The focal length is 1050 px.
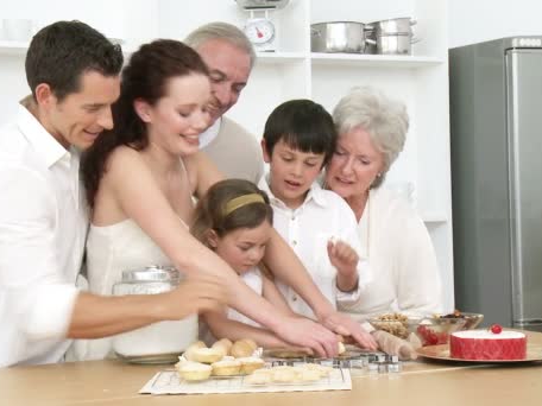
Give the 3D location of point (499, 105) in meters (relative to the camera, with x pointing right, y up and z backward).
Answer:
(0.95, 0.41, -4.40)

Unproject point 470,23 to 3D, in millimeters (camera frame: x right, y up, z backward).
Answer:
(938, 849, -4990)

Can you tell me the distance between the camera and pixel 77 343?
2.21 m

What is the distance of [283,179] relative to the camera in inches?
103

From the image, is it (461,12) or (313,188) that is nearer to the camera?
(313,188)

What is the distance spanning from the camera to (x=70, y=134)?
2.13m

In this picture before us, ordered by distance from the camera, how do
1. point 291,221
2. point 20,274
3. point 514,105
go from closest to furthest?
point 20,274 < point 291,221 < point 514,105

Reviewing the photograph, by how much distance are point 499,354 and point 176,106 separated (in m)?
0.83

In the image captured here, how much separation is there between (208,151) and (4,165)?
99 centimetres

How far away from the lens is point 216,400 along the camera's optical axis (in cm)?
165

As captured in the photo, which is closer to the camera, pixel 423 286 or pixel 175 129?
pixel 175 129

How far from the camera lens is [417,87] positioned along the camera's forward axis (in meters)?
4.83

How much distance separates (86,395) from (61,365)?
1.21ft

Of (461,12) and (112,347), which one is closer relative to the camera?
(112,347)

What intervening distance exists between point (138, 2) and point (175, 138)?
6.75ft

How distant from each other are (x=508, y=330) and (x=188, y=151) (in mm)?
772

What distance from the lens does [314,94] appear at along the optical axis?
185 inches

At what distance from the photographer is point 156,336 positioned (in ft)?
6.57

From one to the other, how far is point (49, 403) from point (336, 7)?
338cm

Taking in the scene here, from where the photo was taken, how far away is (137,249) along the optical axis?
2.20m

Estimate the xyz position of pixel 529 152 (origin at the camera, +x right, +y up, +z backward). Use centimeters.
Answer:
(106, 21, -436)

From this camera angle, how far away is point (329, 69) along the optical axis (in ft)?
15.5

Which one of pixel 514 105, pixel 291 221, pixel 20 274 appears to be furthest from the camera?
pixel 514 105
